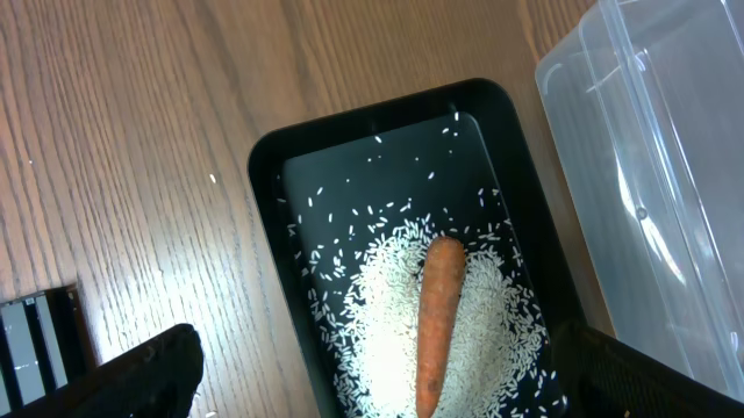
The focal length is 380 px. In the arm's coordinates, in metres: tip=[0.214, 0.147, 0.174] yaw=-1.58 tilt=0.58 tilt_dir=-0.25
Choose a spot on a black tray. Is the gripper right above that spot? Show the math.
Black tray: pixel (323, 151)
Going straight down, the gripper lands at: (334, 283)
Error right in the image ~ -0.010 m
Error up in the image ~ 0.097 m
Image right, in the arm's axes = (cos(yaw), sin(yaw)) = (cos(-1.58), sin(-1.58)) = (-0.009, -1.000)
Image up, in the arm's axes = (-sin(yaw), cos(yaw)) = (1.000, -0.009)
Move = error right * image right + error up * image up = -0.010 * (-0.009, -1.000) + 0.097 * (1.000, -0.009) = (0.097, 0.009) m
New position = tip + move = (0.214, 0.147) + (0.097, 0.009) = (0.311, 0.156) m
Distance to move = sqrt(0.097**2 + 0.009**2) = 0.097 m
Lined up (within 0.02 m)? 0.097 >= 0.02, so no
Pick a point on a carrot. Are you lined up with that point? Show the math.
Carrot: pixel (445, 256)
Going straight down, the gripper lands at: (334, 283)
Error right in the image ~ 0.075 m
Error up in the image ~ 0.021 m
Image right, in the arm's axes = (cos(yaw), sin(yaw)) = (cos(-1.58), sin(-1.58)) = (-0.009, -1.000)
Image up, in the arm's axes = (-sin(yaw), cos(yaw)) = (1.000, -0.009)
Move = error right * image right + error up * image up = 0.075 * (-0.009, -1.000) + 0.021 * (1.000, -0.009) = (0.020, -0.075) m
New position = tip + move = (0.214, 0.147) + (0.020, -0.075) = (0.234, 0.072) m
Distance to move = sqrt(0.020**2 + (-0.075)**2) = 0.078 m
Lined up (within 0.02 m)? 0.078 >= 0.02, so no
